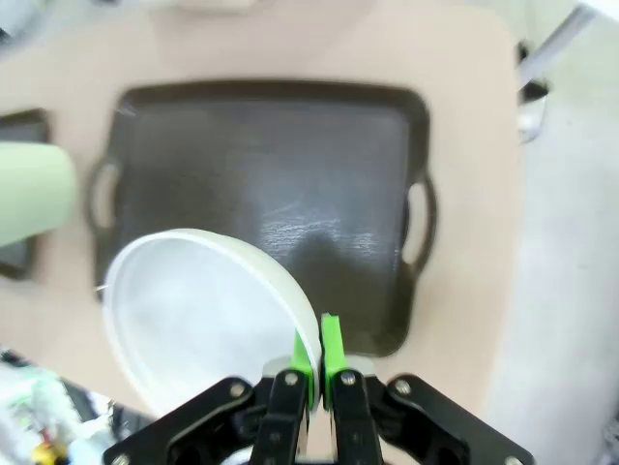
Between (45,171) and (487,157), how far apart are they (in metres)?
0.42

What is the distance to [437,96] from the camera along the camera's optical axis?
0.36 metres

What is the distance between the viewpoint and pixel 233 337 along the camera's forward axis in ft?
0.59

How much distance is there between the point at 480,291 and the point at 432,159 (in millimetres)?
157

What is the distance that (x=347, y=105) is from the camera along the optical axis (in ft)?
1.22

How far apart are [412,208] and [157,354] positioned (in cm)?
28.2

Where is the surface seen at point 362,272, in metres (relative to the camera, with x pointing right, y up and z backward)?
(0.051, -0.036, -0.378)

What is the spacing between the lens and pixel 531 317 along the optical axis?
1173 millimetres

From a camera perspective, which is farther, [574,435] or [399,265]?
[574,435]

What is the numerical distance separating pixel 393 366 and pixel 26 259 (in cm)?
58.7

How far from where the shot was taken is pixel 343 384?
115 mm

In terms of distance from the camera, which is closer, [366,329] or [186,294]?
[186,294]

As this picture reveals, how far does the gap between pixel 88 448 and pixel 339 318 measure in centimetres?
65.8

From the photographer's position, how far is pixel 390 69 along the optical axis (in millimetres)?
367

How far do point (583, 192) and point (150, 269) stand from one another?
60.44 inches

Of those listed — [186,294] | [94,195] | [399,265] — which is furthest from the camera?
[94,195]

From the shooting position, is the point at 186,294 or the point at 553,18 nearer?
the point at 186,294

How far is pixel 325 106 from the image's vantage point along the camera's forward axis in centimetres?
37.6

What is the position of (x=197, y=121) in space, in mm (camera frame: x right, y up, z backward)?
(-143, 144, -396)

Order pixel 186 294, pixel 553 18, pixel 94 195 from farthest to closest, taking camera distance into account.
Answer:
pixel 553 18 > pixel 94 195 > pixel 186 294

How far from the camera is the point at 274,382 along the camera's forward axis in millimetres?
115

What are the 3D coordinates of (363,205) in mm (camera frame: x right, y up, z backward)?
(52, 37, -375)

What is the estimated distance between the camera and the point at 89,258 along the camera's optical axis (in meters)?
0.43
